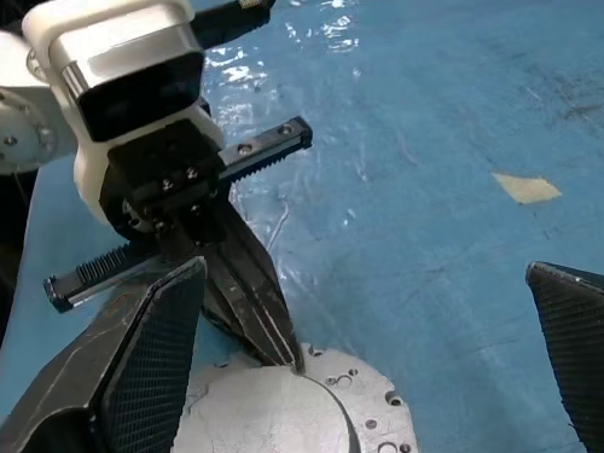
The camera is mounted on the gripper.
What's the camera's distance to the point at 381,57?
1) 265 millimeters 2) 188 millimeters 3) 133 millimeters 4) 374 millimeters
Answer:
4
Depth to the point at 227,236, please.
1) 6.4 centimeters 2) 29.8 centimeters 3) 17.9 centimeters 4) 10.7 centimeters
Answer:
3
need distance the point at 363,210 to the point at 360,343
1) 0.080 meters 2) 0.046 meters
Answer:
1
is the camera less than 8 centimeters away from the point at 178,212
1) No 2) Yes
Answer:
1
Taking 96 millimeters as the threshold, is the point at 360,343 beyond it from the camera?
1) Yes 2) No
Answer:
1
